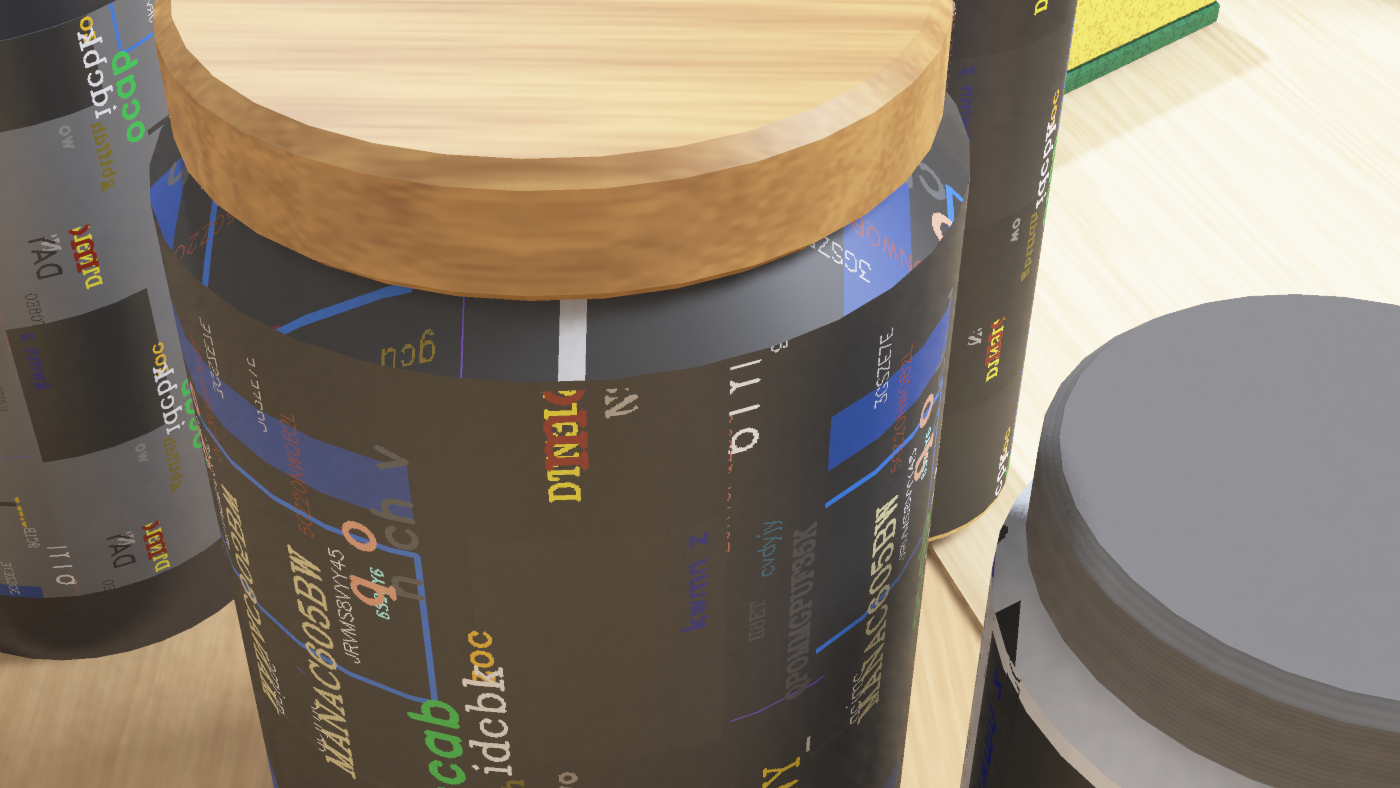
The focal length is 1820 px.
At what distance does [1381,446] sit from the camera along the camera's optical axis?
191 mm

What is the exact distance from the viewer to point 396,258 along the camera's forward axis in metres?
0.163

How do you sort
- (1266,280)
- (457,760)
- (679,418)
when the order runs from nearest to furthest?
(679,418) → (457,760) → (1266,280)

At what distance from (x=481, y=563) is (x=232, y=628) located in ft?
0.507

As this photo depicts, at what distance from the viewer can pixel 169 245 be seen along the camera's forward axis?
0.595 feet

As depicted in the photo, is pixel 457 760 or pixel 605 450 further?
pixel 457 760

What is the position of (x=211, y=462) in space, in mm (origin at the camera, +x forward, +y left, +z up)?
(200, 54, -8)

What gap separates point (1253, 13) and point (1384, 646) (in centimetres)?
37.2

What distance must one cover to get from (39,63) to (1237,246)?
0.269 metres

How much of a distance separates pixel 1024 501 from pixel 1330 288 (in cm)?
21.7

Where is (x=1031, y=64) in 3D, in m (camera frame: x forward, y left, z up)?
(0.275, -0.050, 0.050)

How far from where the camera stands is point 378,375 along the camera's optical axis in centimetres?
16.7

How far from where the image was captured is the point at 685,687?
0.192m

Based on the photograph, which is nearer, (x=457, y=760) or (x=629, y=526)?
(x=629, y=526)

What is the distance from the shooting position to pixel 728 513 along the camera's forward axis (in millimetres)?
179

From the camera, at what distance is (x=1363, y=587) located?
0.174 m

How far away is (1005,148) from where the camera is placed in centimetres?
28.2

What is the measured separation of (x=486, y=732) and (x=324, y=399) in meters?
0.044

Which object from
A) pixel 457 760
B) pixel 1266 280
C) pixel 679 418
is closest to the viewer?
pixel 679 418

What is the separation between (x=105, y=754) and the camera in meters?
0.297

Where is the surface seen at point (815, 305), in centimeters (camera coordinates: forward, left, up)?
(17.2, -1.1, 0.8)

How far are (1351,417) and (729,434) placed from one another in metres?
0.070
